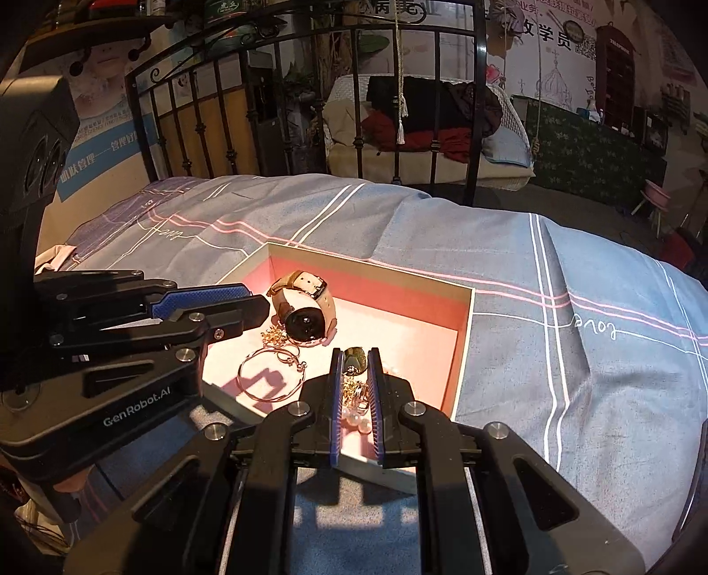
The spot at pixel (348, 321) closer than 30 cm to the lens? yes
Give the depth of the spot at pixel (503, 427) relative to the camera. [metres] About 0.064 m.
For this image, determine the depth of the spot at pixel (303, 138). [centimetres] Depth: 191.9 cm.
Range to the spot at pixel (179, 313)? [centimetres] It's 10.1 cm away.
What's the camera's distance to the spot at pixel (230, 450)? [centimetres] It's about 6.1 cm away.
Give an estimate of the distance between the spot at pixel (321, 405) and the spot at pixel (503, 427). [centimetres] It comes to 5.9 cm.
